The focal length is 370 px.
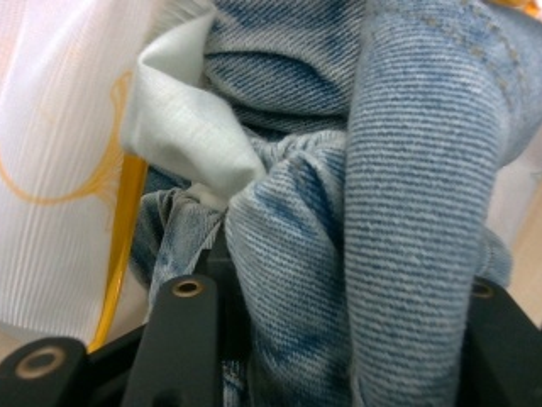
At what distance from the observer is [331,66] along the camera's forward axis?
9.2 centimetres

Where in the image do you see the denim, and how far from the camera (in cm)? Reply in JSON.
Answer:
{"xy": [412, 170], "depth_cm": 5.7}

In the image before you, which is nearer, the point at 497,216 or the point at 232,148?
the point at 232,148

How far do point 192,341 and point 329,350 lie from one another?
0.027 metres

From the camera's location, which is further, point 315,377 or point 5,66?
point 5,66

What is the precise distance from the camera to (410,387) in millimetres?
56

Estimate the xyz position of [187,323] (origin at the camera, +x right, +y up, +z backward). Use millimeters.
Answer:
(-15, -21, -64)

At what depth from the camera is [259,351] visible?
0.249 feet

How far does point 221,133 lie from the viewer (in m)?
0.093

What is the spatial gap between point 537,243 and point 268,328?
228mm

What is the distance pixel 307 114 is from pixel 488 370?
0.217 feet

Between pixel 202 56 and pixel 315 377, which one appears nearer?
pixel 315 377

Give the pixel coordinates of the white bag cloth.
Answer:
[31,170]

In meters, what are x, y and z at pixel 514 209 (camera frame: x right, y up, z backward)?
(0.155, -0.004, -0.230)

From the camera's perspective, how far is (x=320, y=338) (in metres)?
0.071

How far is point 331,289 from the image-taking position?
71 mm

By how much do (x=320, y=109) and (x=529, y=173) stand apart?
216mm

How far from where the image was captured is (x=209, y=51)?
0.320 ft

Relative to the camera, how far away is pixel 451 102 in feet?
0.182
